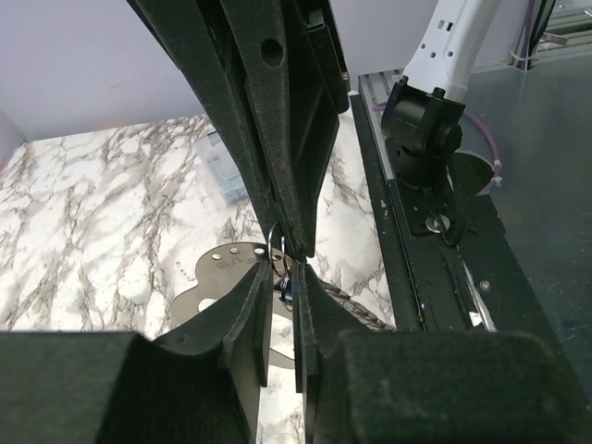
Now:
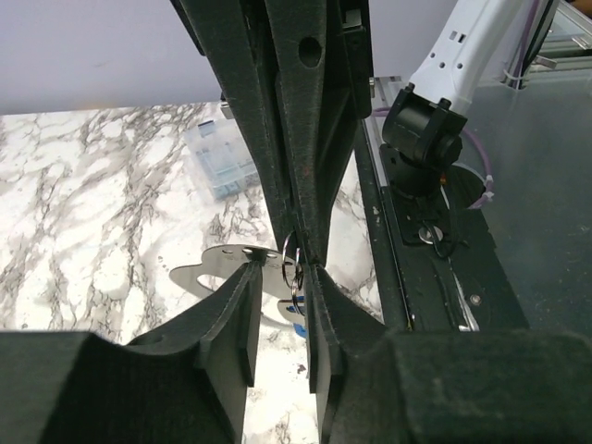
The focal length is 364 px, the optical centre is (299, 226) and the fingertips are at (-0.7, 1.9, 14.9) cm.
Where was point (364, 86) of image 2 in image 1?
[338, 81]
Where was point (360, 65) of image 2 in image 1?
[329, 61]
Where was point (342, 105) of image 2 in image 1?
[317, 101]
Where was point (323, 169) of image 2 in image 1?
[302, 163]
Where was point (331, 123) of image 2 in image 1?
[307, 118]
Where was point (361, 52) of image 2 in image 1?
[327, 48]
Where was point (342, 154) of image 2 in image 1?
[324, 148]
